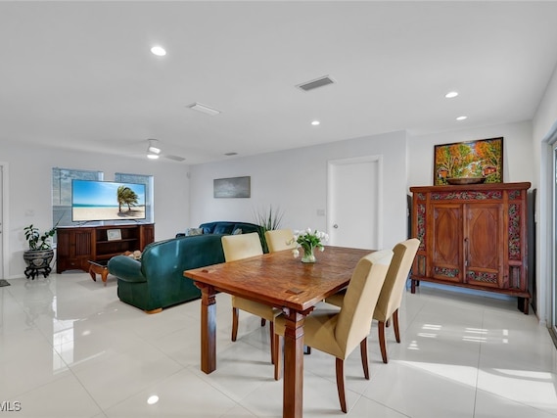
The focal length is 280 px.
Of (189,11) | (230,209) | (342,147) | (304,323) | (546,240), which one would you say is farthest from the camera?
(230,209)

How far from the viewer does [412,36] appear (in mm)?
1899

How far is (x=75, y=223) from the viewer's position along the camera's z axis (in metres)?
5.43

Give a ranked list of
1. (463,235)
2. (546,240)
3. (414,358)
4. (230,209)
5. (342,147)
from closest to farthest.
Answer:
(414,358) → (546,240) → (463,235) → (342,147) → (230,209)

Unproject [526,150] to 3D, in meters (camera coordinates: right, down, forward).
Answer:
(3.22, -0.76, 3.81)

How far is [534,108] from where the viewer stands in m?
3.33

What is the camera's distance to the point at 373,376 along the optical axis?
214cm

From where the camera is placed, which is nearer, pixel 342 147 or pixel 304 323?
pixel 304 323

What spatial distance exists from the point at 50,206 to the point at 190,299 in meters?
3.71

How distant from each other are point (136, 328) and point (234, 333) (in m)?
1.08

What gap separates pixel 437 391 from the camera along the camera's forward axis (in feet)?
6.53

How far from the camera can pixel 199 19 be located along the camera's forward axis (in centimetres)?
166

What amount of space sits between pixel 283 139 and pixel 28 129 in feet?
12.4

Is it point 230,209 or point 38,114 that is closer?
point 38,114

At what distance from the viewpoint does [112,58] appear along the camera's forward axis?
2.06 m

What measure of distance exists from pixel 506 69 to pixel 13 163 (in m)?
6.87

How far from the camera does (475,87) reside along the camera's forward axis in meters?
2.73

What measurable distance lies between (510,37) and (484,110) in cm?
165

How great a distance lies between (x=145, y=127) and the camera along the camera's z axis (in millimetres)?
3930

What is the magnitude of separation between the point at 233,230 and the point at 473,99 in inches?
175

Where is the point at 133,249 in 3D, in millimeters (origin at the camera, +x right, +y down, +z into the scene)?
(-3281, 908, 6218)

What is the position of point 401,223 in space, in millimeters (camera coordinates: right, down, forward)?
(1834, 220, 4290)

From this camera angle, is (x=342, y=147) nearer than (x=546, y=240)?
No
